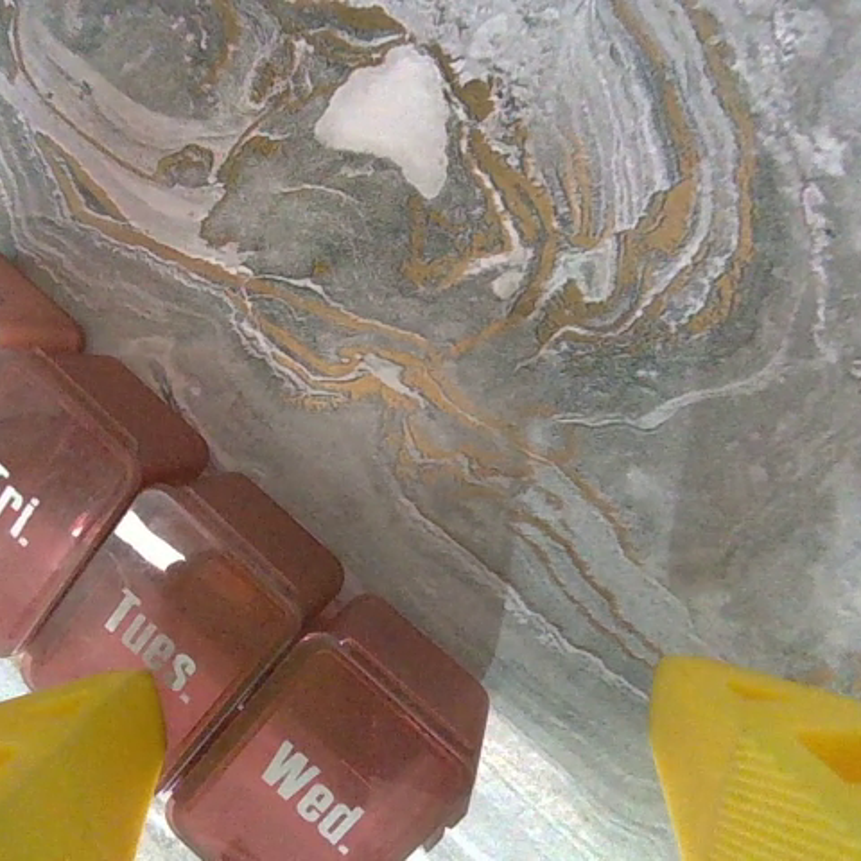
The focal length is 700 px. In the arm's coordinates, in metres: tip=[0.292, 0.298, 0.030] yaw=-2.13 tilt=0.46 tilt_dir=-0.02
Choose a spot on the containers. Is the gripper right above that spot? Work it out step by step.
Containers: pixel (90, 539)
Where the gripper would land: (404, 696)
Error right in the image ≈ -0.042 m
Error up in the image ≈ 0.021 m
Image right, in the arm's axes = (cos(yaw), sin(yaw)) = (cos(-2.13), sin(-2.13)) = (-0.531, -0.848)
Image up, in the arm's axes = (-sin(yaw), cos(yaw)) = (0.848, -0.531)
Move = error right * image right + error up * image up = -0.042 * (-0.531, -0.848) + 0.021 * (0.848, -0.531) = (0.040, 0.024) m
Target = tip + move = (0.292, 0.298) + (0.040, 0.024) = (0.332, 0.322) m
Length of the move = sqrt(0.040^2 + 0.024^2) = 0.047 m
Lined up (within 0.02 m)? 0.047 >= 0.02, so no
